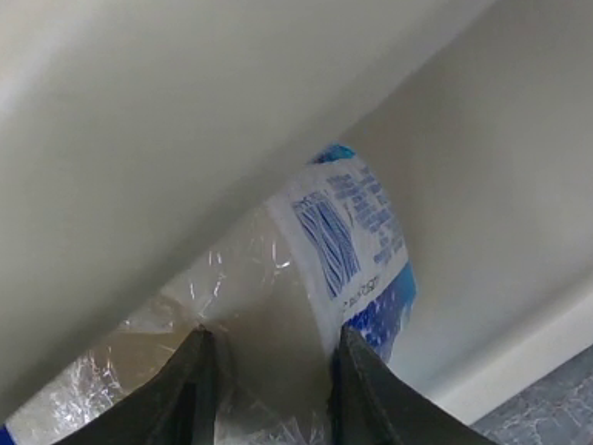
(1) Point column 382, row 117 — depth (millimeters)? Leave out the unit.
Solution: 269
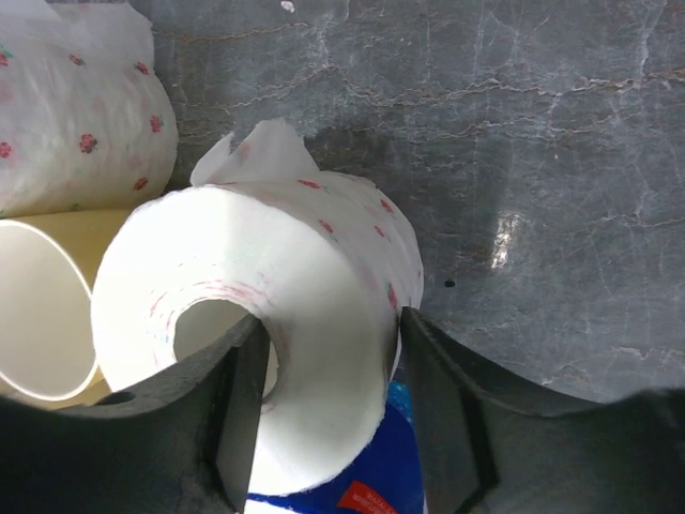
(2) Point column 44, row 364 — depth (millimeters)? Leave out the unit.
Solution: 198
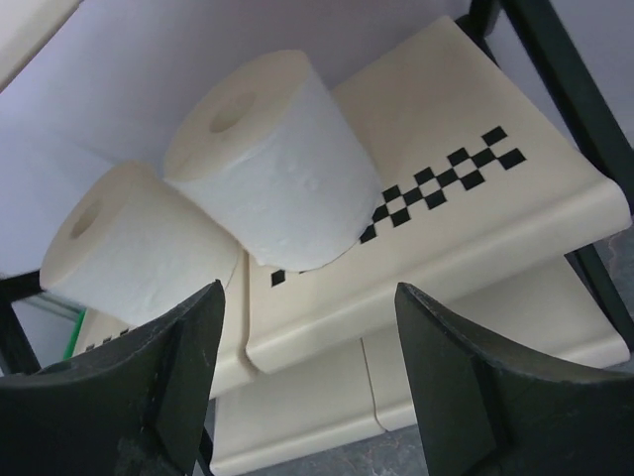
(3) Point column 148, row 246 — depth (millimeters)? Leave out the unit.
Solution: 266
